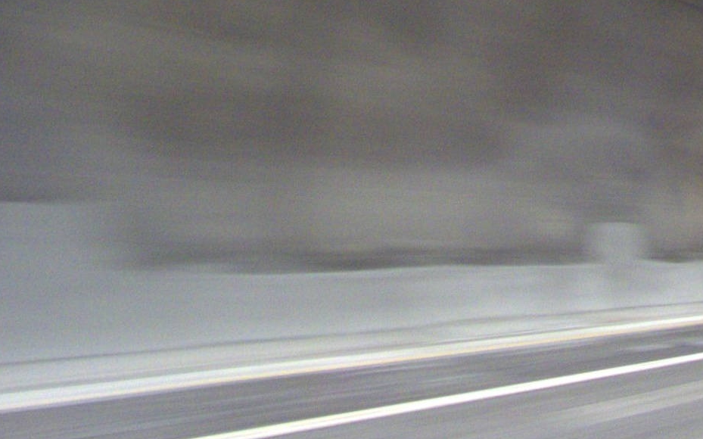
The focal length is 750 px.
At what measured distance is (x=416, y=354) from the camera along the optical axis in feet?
30.6

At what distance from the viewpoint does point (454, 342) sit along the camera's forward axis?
387 inches

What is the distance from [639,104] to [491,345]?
6.29m

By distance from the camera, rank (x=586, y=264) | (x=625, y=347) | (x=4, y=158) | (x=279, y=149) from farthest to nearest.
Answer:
(x=586, y=264) → (x=279, y=149) → (x=625, y=347) → (x=4, y=158)

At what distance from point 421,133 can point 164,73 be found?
381 centimetres

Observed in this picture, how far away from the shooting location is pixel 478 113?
11797 mm

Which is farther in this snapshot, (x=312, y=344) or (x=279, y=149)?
(x=279, y=149)

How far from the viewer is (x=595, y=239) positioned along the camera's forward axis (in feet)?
44.3

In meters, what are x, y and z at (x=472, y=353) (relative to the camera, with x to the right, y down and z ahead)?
(1.52, 1.62, 9.27)

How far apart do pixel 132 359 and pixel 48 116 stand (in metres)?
2.69

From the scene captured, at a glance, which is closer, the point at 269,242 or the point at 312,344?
the point at 312,344

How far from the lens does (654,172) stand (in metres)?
14.4

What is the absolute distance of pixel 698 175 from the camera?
15.1 m

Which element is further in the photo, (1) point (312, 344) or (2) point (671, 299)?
(2) point (671, 299)

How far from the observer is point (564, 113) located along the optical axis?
1270cm

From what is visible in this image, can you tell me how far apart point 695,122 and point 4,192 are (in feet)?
40.4

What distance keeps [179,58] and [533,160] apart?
6.14m

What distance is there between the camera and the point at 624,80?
1302cm

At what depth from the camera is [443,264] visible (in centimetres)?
1160

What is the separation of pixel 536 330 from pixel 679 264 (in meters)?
5.75

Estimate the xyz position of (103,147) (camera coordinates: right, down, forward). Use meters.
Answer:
(-2.77, -0.78, 9.19)

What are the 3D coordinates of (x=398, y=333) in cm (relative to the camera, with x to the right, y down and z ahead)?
(68, 153, 1046)

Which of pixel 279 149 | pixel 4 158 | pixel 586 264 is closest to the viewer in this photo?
pixel 4 158
